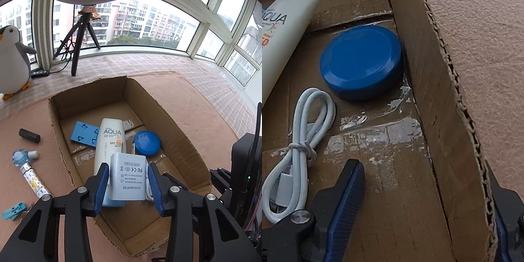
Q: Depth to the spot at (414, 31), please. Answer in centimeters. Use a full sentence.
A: Seen from the camera, the spot at (414, 31) lies at a depth of 11.9 cm.
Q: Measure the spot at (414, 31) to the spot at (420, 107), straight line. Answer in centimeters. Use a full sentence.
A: Going straight from the spot at (414, 31) to the spot at (420, 107) covers 3.8 cm.
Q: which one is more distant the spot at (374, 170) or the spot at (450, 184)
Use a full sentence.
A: Between the spot at (374, 170) and the spot at (450, 184), the more distant from the lens is the spot at (374, 170).
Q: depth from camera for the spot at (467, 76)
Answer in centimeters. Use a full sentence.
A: In this image, the depth of the spot at (467, 76) is roughly 15.2 cm.
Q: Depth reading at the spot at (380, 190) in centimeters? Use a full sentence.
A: The distance between the lens and the spot at (380, 190) is 12.7 cm.
